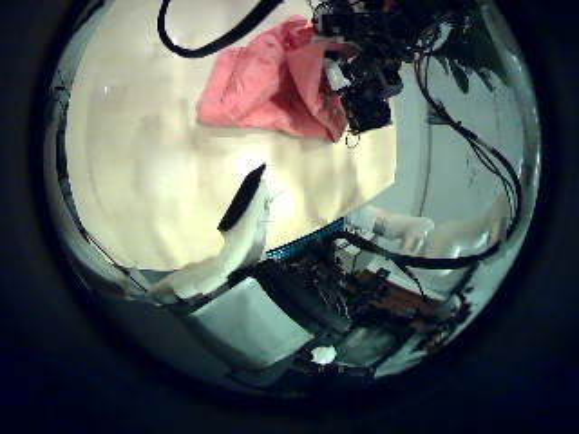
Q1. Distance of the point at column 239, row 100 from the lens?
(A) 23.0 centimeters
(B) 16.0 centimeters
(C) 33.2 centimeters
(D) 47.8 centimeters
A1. (B) 16.0 centimeters

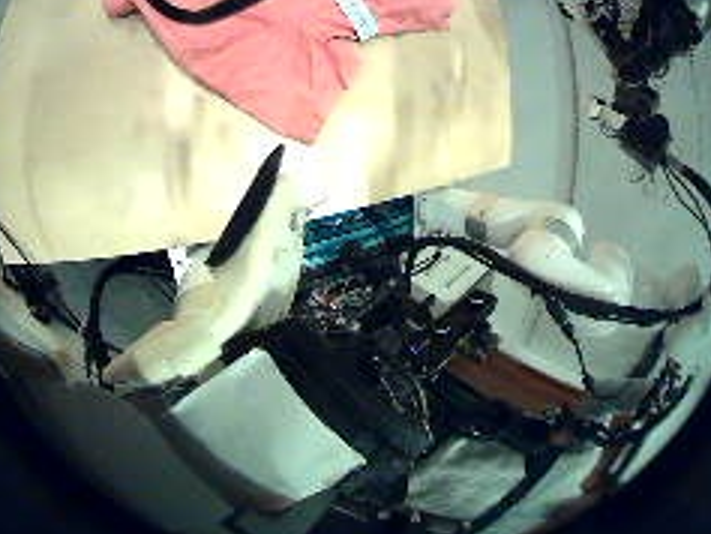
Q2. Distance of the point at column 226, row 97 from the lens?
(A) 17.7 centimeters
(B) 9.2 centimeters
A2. (A) 17.7 centimeters

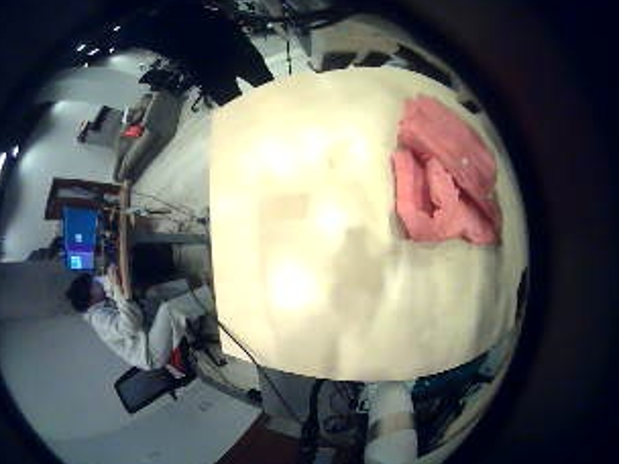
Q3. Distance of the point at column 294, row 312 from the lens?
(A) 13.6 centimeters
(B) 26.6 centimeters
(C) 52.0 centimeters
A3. (B) 26.6 centimeters

